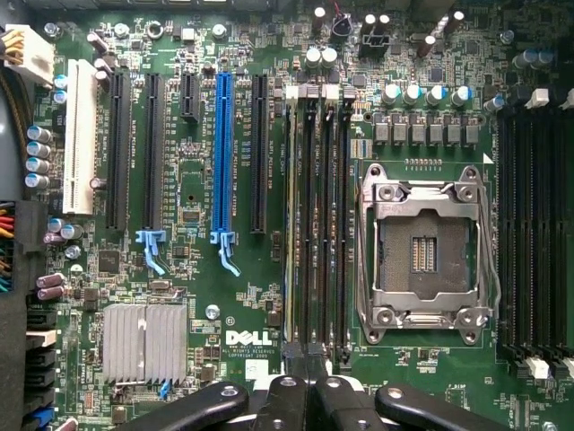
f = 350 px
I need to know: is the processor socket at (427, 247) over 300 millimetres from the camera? Nope.
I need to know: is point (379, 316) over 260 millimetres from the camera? Nope.
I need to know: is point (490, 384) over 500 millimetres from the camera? Nope.
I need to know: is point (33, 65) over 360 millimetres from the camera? Nope.
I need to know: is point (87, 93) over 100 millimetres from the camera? Yep.
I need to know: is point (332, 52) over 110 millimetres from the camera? Yep.
